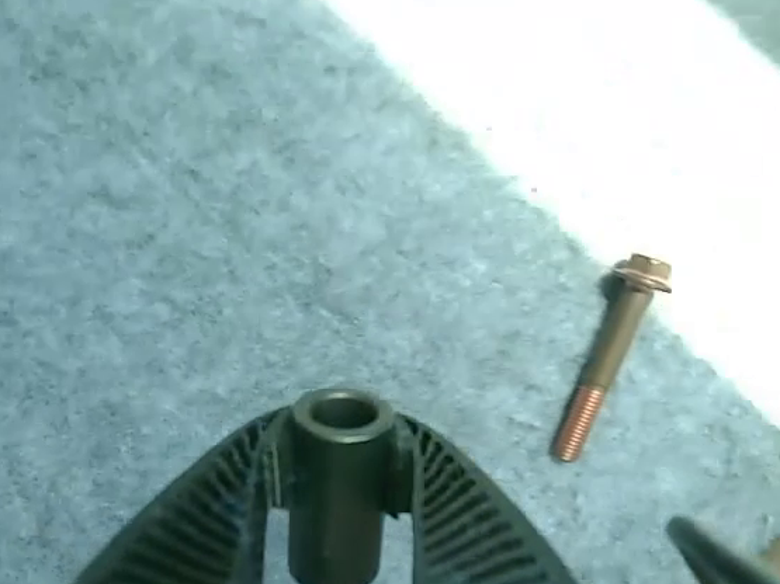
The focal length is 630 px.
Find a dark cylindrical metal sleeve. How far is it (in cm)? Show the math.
Pixel: (323, 559)
Edges: (291, 492), (384, 492)
Size in pixels = 384 - 291 = 93 px
True size ≈ 1.7 cm
Distance = focal length · true size / size in pixels = 630 · 1.7 / 93 = 11.5 cm
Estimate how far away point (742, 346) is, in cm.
22.1
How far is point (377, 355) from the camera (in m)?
0.220
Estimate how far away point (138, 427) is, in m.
0.222
